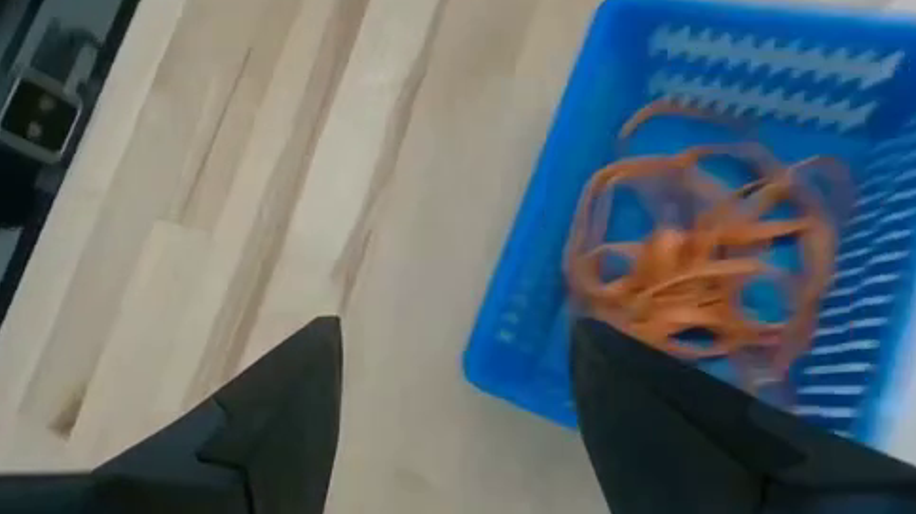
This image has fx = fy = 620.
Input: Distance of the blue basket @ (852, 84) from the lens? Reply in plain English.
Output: Estimated at 205 millimetres.
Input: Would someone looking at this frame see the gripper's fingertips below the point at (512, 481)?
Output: No.
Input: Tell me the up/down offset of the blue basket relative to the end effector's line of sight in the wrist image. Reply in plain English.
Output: That's 34 millimetres up, gripper frame.
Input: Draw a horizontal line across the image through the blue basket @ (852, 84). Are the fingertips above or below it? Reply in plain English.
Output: The fingertips appear below the blue basket @ (852, 84) in the image.
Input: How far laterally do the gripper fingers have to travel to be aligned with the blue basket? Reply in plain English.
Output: My estimate is 143 millimetres right.
